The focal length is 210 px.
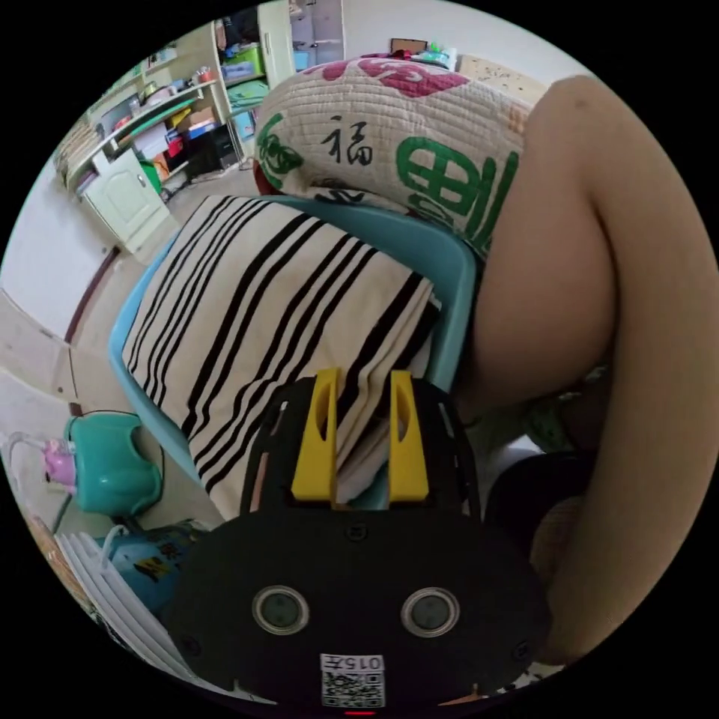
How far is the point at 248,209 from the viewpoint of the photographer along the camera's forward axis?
238 millimetres

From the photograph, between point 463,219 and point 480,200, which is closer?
point 480,200

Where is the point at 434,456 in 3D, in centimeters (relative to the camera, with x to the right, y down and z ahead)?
(2.7, 3.3, 7.2)

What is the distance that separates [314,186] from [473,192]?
26.0cm

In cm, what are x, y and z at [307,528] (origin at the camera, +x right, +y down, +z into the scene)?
(-1.5, 4.4, 4.6)

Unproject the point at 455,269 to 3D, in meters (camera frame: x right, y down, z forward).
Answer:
(0.147, -0.153, 0.290)

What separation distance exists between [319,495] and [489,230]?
31.5cm

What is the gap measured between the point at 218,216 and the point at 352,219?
0.763ft

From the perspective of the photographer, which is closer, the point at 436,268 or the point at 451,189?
the point at 451,189

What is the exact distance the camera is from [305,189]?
0.899 ft

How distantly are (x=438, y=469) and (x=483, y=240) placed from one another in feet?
0.979

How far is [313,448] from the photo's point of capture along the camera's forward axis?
0.247ft

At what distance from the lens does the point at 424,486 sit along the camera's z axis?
62 millimetres

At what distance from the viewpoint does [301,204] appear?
29.6 cm

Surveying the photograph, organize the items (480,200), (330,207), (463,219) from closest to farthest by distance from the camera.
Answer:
(480,200) → (463,219) → (330,207)

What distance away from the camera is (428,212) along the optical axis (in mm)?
257

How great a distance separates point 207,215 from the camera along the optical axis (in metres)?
0.248

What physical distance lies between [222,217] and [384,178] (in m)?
0.254

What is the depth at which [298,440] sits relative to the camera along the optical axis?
79mm

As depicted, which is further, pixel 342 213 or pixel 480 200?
pixel 342 213

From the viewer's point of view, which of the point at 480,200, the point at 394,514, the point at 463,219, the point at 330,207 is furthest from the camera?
the point at 330,207

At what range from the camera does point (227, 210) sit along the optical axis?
0.806ft

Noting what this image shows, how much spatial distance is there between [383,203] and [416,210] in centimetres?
5.9
